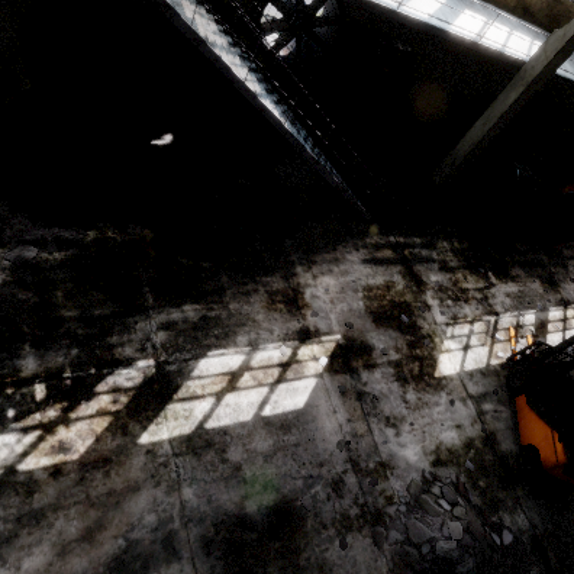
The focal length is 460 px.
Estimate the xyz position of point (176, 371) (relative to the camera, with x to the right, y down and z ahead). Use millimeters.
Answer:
(-1649, 1307, 7437)

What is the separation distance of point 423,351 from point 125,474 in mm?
6032

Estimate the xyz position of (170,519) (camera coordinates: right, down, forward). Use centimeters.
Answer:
(-147, 304, 632)

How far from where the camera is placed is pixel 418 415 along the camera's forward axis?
864 cm

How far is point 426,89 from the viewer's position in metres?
13.6

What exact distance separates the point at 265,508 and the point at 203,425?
4.92ft

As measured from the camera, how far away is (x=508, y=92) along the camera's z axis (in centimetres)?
1059

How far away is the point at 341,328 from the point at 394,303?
168 centimetres

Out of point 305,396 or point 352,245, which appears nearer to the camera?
point 305,396

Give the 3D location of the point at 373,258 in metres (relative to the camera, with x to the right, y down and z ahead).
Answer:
(2.04, -0.65, 10.58)

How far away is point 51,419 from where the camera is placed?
6.50 metres

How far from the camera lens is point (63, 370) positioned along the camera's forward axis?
271 inches

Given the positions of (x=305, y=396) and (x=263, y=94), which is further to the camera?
(x=305, y=396)

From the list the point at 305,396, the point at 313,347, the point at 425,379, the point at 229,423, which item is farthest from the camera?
the point at 425,379

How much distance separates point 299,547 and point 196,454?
1976mm

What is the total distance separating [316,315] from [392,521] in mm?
3809

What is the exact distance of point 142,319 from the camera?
25.3ft

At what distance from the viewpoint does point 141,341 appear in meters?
7.51

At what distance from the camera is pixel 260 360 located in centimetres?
807

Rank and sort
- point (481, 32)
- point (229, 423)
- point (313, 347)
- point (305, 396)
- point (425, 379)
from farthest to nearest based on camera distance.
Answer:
point (481, 32)
point (425, 379)
point (313, 347)
point (305, 396)
point (229, 423)

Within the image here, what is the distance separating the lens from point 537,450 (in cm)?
862

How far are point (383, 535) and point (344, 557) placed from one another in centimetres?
77

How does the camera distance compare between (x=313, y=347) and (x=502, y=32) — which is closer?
(x=313, y=347)
